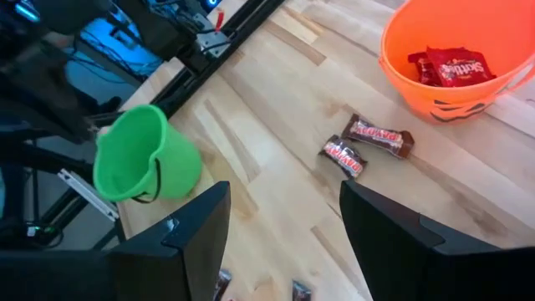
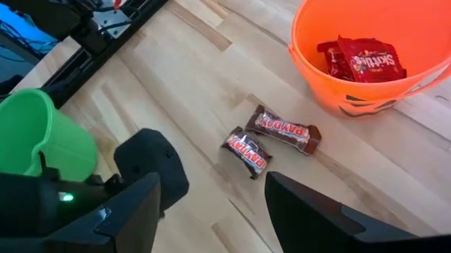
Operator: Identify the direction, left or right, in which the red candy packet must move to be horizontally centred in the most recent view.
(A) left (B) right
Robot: A
